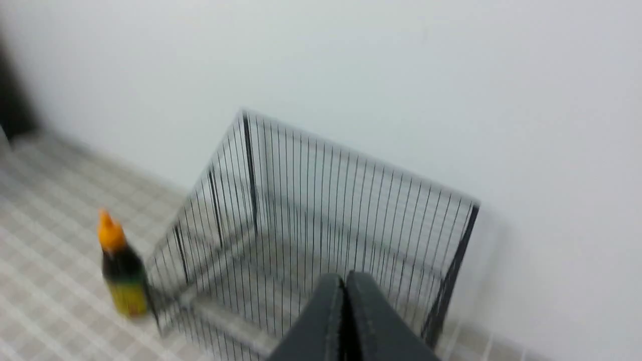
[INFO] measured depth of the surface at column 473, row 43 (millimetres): 472
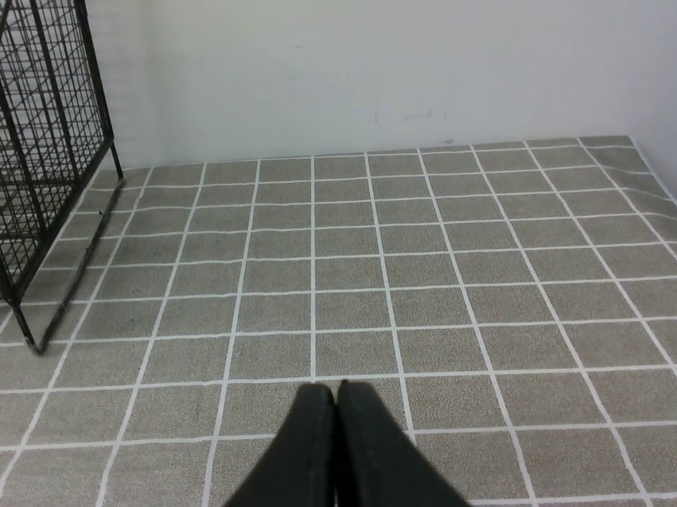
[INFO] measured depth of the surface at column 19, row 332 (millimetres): 376
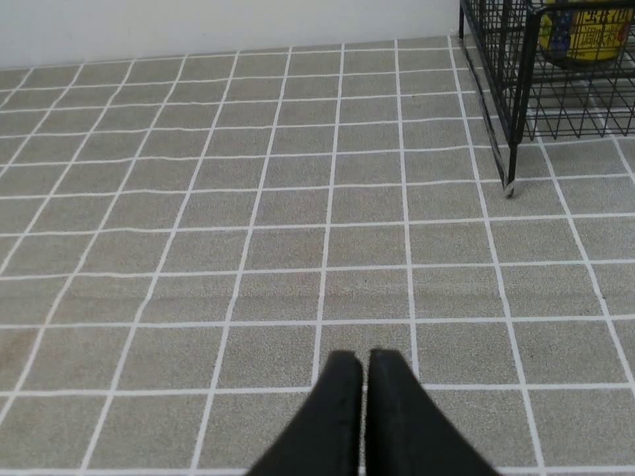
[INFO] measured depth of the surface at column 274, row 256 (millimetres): 354
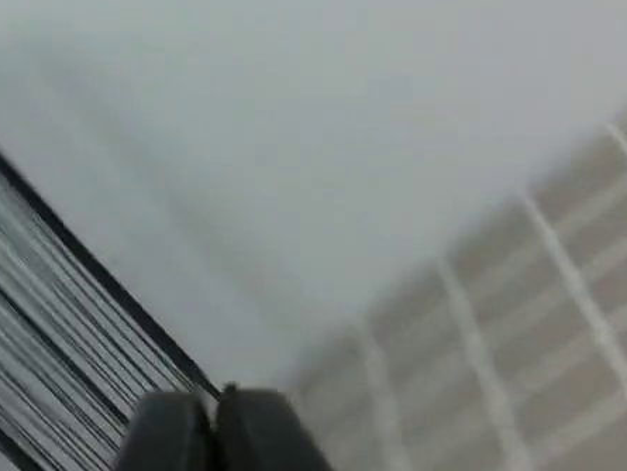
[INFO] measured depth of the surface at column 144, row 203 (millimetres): 600
